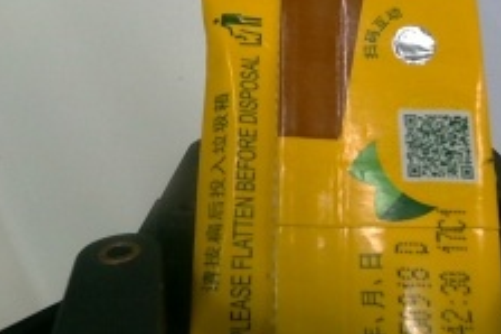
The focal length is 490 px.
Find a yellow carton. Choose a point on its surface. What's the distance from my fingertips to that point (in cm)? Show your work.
Where the fingertips would meet: pixel (346, 182), depth ≈ 11.2 cm
Yellow carton: pixel (350, 321), depth ≈ 6.9 cm
Ahead = object depth - fingertip depth = 6.9 - 11.2 = -4.3 cm
Right of the fingertips ≈ -0.3 cm
Down from the fingertips ≈ 1.7 cm
Distance = √(ahead² + right² + down²) = √((-4.3)² + (-0.3)² + 1.7²) = 4.6 cm
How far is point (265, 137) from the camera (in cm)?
7.7
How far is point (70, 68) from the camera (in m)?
0.289
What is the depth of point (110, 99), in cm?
28.4
